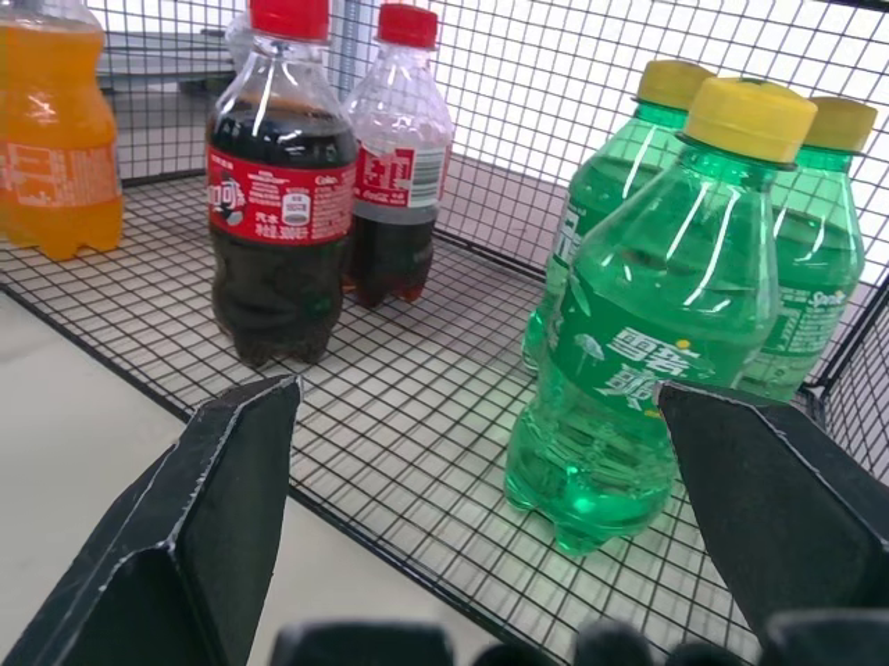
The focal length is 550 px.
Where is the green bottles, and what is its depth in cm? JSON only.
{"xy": [653, 333], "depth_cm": 15.0}
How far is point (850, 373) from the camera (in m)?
0.318
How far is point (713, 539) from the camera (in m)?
0.084
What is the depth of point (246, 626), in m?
0.071
